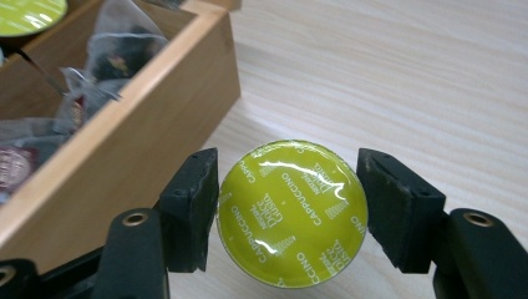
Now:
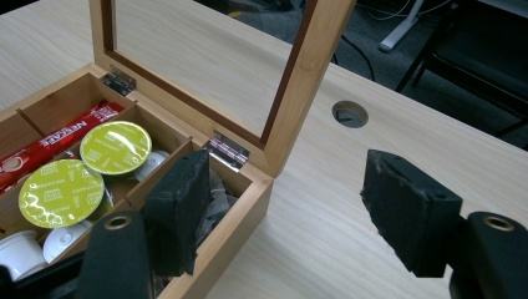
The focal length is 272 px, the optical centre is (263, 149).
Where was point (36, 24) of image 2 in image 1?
out of view
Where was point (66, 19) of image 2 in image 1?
out of view
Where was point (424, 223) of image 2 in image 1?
on the gripper
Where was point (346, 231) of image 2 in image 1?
[346, 100]
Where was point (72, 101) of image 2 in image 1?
out of view
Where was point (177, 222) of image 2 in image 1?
on the gripper
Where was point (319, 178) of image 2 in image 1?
[305, 52]
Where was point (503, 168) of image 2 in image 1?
out of view
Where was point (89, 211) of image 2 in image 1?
out of view
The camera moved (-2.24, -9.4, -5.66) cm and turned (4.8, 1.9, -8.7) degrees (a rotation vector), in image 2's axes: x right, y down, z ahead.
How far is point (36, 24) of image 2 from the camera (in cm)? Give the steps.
In image 1: out of view, so can't triangulate
Estimated depth ≈ 42.9 cm
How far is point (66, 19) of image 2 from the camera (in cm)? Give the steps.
In image 1: out of view, so can't triangulate
Estimated depth ≈ 44.2 cm
